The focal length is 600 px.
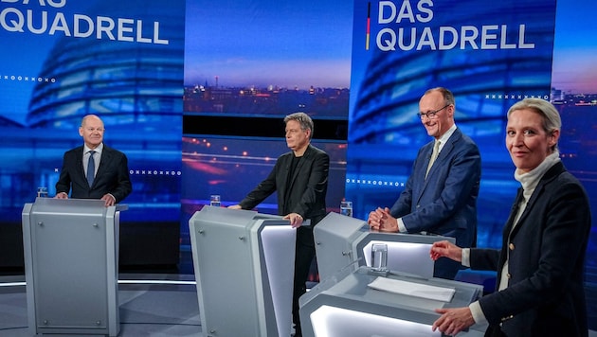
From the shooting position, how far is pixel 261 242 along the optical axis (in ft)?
12.0

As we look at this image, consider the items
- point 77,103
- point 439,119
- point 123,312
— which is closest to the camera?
point 439,119

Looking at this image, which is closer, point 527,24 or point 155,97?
point 527,24

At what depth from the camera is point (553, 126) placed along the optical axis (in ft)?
5.99

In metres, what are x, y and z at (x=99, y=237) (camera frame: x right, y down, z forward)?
(-1.31, 0.45, 3.96)

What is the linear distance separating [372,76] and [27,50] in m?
3.32

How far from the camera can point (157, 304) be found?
5.15 meters

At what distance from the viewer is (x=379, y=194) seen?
5.67 m

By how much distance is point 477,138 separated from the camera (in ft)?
17.2

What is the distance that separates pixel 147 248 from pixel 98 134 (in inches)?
74.0

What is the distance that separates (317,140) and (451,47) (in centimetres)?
167

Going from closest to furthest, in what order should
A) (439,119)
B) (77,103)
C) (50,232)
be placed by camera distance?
(439,119), (50,232), (77,103)

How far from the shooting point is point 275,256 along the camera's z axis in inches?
149

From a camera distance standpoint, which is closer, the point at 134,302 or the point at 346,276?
the point at 346,276

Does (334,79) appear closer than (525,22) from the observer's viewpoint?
No

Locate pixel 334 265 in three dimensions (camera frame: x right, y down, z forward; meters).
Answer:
(0.21, 0.55, 3.39)

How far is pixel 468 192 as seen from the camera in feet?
10.3

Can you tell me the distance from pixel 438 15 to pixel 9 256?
4.66 metres

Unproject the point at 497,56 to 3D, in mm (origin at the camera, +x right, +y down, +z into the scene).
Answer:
(1698, -960, 5160)

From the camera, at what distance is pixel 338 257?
129 inches

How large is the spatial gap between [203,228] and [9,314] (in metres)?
1.94

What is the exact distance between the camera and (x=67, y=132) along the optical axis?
5.95 meters

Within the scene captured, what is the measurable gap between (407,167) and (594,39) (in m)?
1.84
